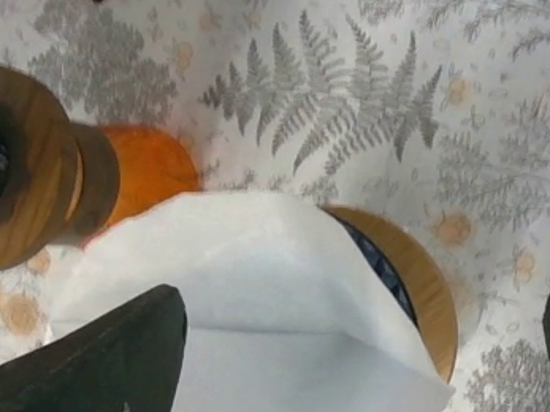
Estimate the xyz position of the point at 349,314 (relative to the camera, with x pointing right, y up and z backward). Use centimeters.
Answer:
(2.0, -2.9, -18.2)

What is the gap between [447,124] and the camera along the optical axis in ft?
1.301

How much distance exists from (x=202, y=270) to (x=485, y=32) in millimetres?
267

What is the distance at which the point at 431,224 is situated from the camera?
396mm

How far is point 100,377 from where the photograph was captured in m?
0.108

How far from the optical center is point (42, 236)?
326 mm

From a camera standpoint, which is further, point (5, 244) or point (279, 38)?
point (279, 38)

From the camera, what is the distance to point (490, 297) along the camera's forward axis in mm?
380

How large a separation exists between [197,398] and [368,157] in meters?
0.249

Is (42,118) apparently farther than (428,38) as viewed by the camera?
No

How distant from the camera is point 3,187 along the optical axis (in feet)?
1.082

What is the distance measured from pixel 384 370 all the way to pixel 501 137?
0.246 metres

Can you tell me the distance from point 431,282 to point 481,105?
0.577 ft

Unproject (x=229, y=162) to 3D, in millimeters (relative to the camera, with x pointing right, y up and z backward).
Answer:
(-28, 28, -449)

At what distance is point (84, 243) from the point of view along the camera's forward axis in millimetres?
397

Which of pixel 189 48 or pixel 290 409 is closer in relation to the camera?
pixel 290 409

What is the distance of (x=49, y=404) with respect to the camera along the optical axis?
9.2cm
